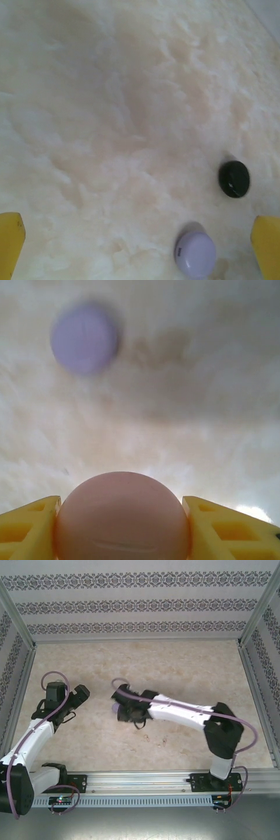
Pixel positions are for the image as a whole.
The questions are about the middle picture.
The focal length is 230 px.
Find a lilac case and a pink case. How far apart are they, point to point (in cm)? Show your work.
Lilac case: pixel (84, 337), depth ≈ 15.9 cm
Pink case: pixel (122, 516), depth ≈ 7.2 cm
Gap across the image ≈ 9.3 cm
Depth gap = 15.9 - 7.2 = 8.7 cm
Total distance = sqrt(gap across the image^2 + depth gap^2) = sqrt(9.3^2 + 8.7^2) = 12.7 cm
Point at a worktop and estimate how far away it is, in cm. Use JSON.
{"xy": [214, 448], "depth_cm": 16.5}
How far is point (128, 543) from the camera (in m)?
0.07
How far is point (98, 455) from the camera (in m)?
0.19
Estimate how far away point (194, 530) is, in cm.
7.3
